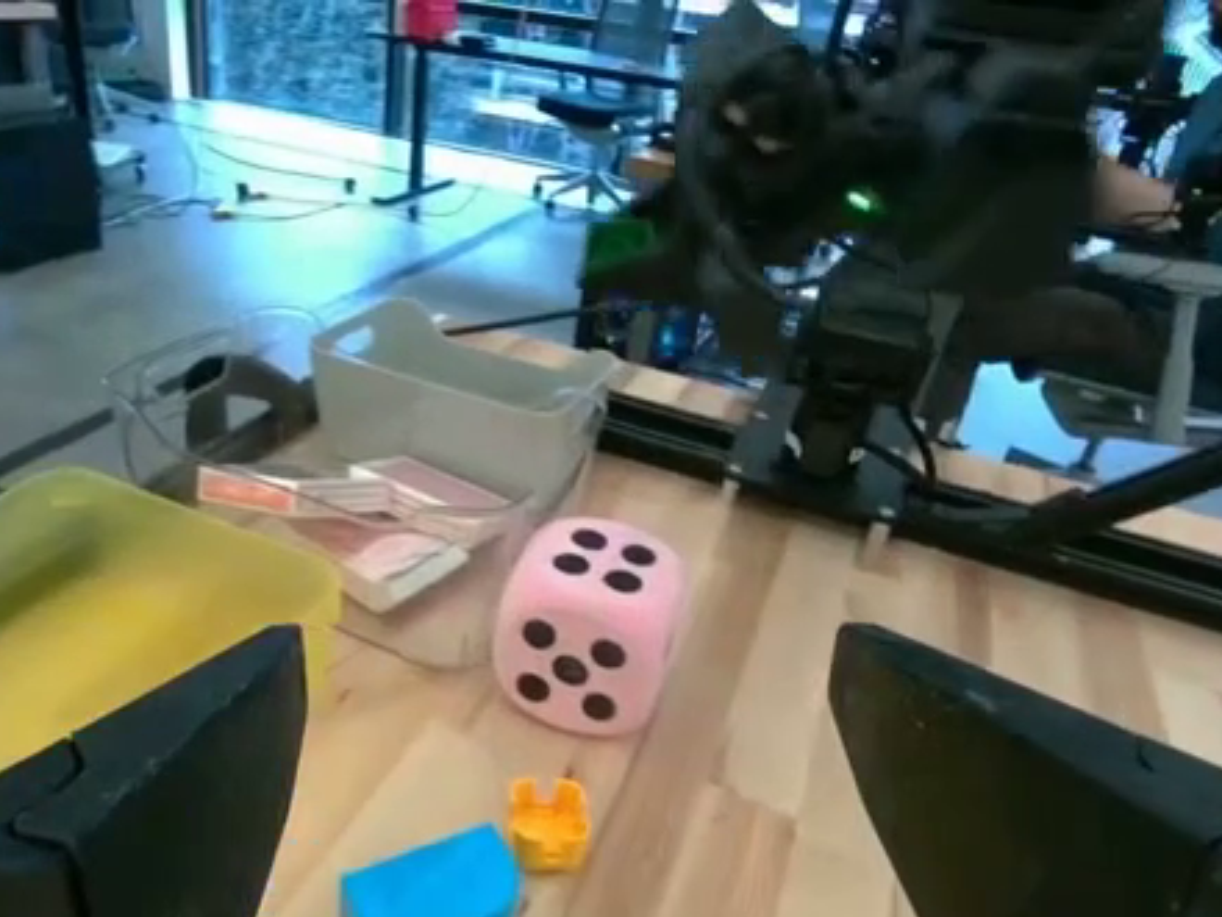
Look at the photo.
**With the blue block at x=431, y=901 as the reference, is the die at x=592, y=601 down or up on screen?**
Up.

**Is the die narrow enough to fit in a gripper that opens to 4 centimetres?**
No.

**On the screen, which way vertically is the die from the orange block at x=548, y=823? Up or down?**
Up.

